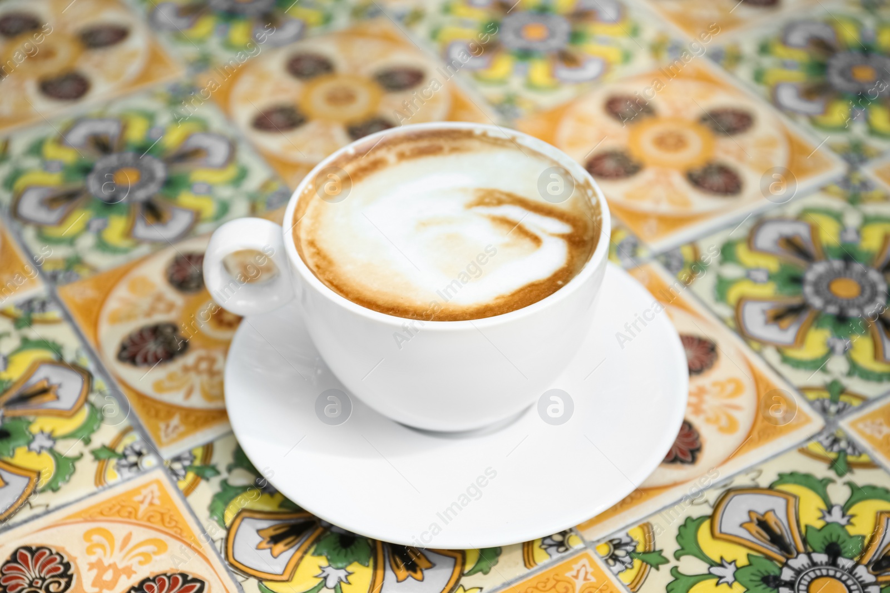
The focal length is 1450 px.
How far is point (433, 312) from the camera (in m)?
0.430
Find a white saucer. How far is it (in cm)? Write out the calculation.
Location: (456, 467)
Edge pixels: (243, 446), (681, 420)
Size in pixels = √((681 - 243)² + (446 - 420)²) = 439 px
Physical size ≈ 14.1 cm
Distance = focal length · physical size / size in pixels = 1450 · 14.1 / 439 = 46.6 cm
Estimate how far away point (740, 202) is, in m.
0.598
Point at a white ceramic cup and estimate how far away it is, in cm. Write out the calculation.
Location: (431, 350)
Edge pixels: (204, 275), (574, 350)
Size in pixels = √((574 - 204)² + (350 - 275)²) = 378 px
Physical size ≈ 11.5 cm
Distance = focal length · physical size / size in pixels = 1450 · 11.5 / 378 = 44.1 cm
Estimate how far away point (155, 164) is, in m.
0.634
